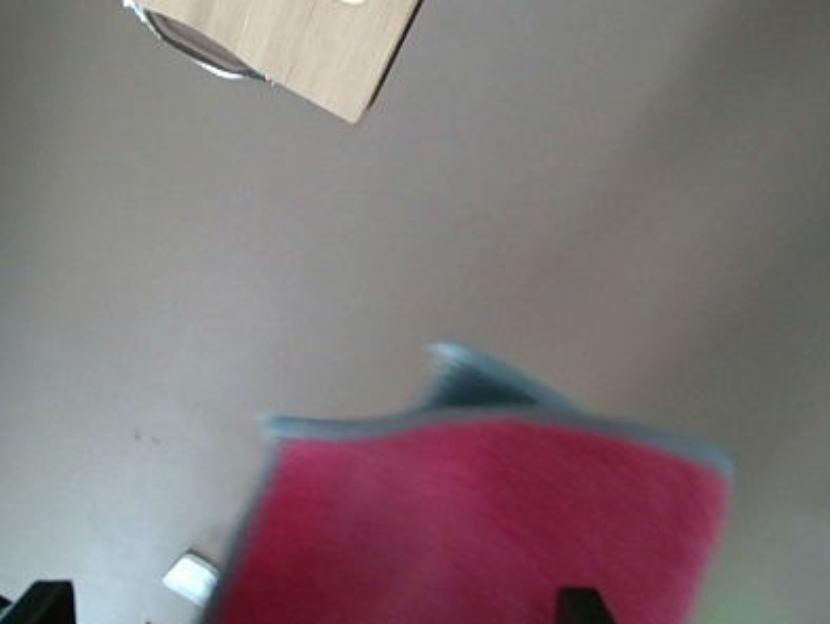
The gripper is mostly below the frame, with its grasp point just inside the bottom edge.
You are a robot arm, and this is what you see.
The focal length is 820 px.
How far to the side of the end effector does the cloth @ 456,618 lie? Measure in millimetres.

Right: 27mm.

